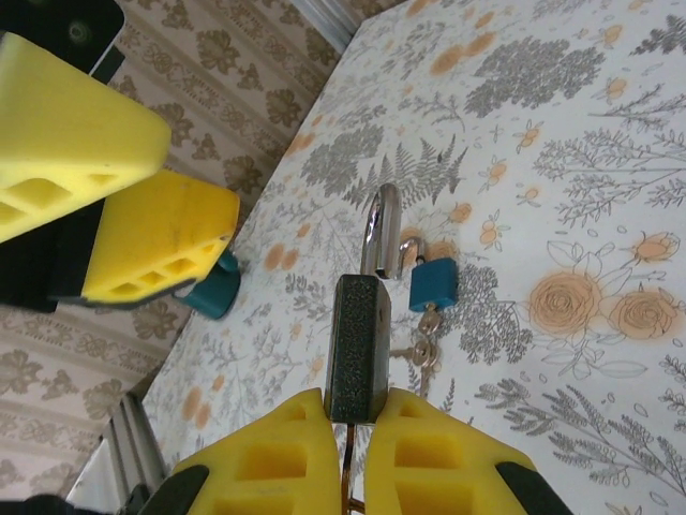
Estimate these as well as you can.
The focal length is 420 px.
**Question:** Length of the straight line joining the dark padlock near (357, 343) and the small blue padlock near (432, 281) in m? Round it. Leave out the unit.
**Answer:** 0.24

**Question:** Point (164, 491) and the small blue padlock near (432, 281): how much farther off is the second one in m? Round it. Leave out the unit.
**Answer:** 0.25

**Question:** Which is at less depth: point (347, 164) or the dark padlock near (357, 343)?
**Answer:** dark padlock near (357, 343)

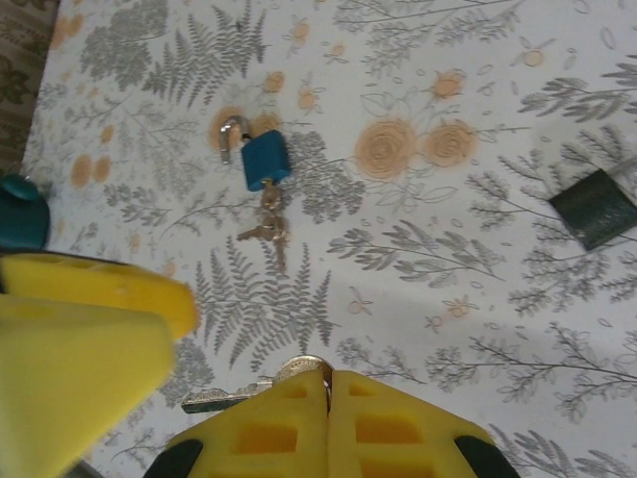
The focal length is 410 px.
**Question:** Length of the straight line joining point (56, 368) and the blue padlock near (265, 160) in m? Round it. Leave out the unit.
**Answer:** 0.23

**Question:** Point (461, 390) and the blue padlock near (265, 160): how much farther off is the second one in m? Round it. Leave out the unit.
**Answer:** 0.08

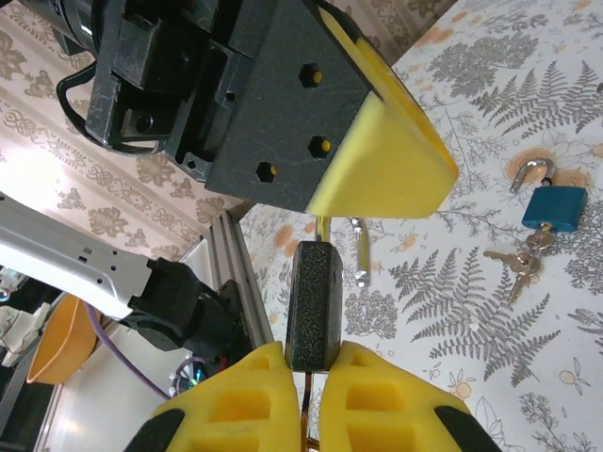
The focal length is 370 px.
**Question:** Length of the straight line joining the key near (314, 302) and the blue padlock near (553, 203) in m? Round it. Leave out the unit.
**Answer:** 0.29

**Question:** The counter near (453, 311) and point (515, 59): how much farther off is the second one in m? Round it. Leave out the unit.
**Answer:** 0.12

